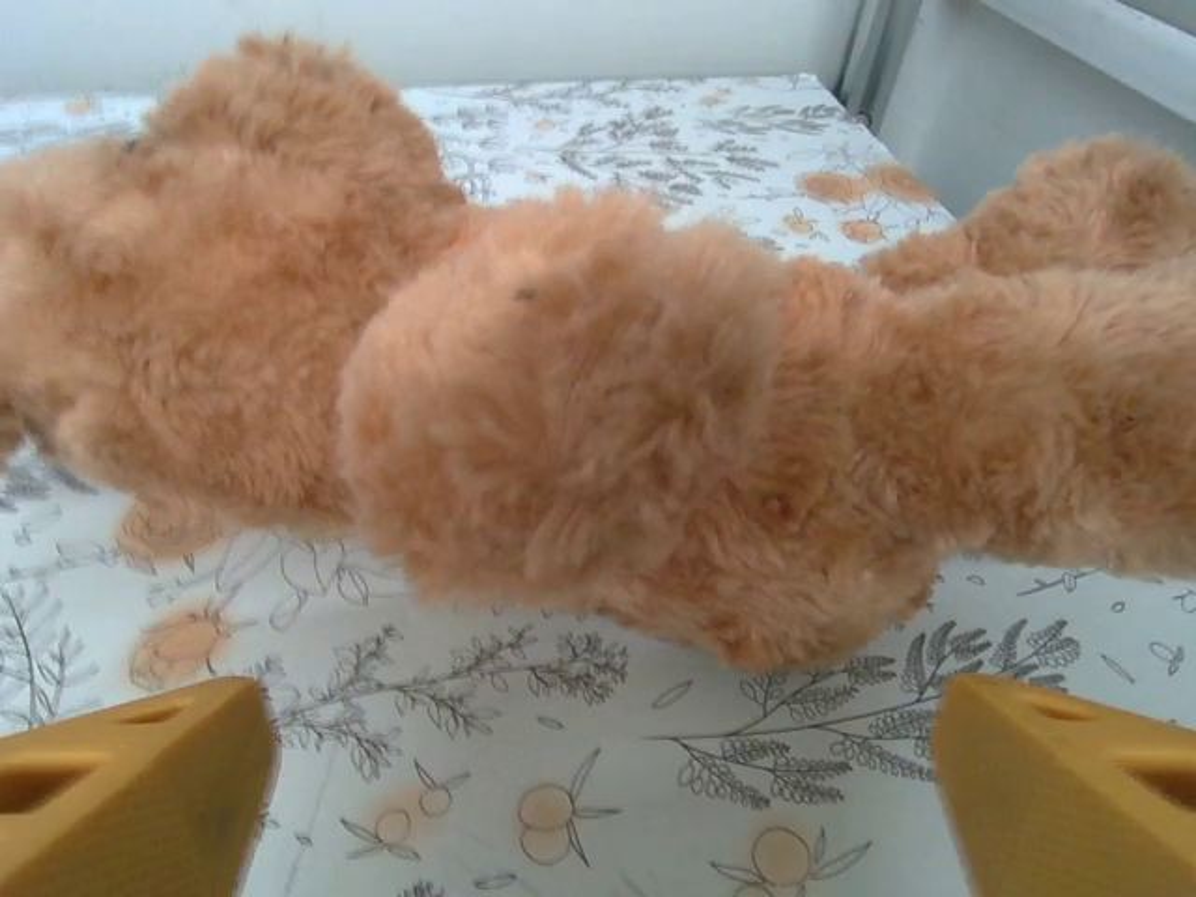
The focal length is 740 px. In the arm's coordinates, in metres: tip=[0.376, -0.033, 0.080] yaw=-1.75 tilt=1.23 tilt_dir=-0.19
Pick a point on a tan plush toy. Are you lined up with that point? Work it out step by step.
Tan plush toy: at (716, 443)
Spot straight below the gripper: (604, 715)
Gap right in the image ~ 0.009 m
Gap up in the image ~ 0.010 m
Image right, in the arm's axes = (cos(yaw), sin(yaw)) = (cos(-1.75), sin(-1.75)) = (-0.178, -0.984)
Image up, in the arm's axes = (-sin(yaw), cos(yaw)) = (0.984, -0.178)
Move = gap right * image right + gap up * image up = 0.009 * (-0.178, -0.984) + 0.010 * (0.984, -0.178) = (0.008, -0.011) m
Goal = tip + move = (0.376, -0.033) + (0.008, -0.011) = (0.384, -0.044) m
Length of the move = sqrt(0.008**2 + (-0.011)**2) = 0.014 m
Lined up (within 0.02 m)? 0.014 < 0.02, so yes
